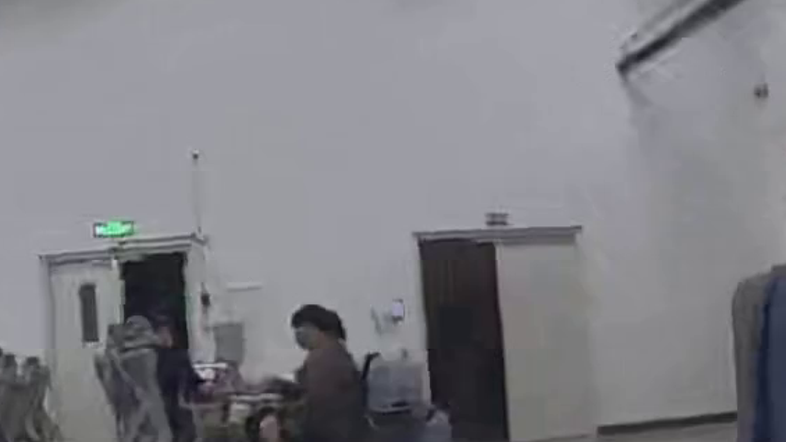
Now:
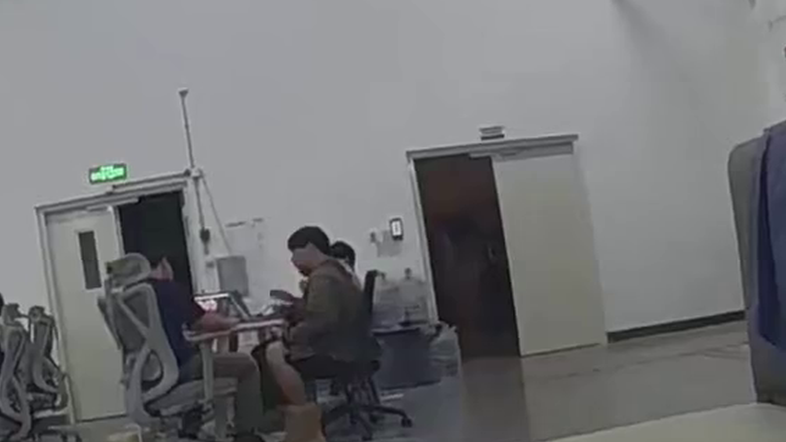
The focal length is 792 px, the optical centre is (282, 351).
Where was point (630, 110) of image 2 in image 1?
[635, 206]
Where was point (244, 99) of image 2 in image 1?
[254, 167]
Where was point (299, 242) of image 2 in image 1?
[302, 320]
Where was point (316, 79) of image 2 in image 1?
[327, 154]
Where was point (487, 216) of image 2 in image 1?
[487, 302]
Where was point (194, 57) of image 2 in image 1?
[209, 122]
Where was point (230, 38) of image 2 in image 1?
[246, 105]
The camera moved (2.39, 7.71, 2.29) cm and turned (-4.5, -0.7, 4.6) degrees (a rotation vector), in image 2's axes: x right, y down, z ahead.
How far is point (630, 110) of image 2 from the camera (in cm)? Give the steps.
Match in image 1: (635, 206)
Lens distortion: too large to triangulate
Depth by eye ≈ 730.3 cm
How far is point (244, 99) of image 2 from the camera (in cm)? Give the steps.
Match in image 1: (254, 167)
Lens distortion: too large to triangulate
Depth by eye ≈ 718.8 cm
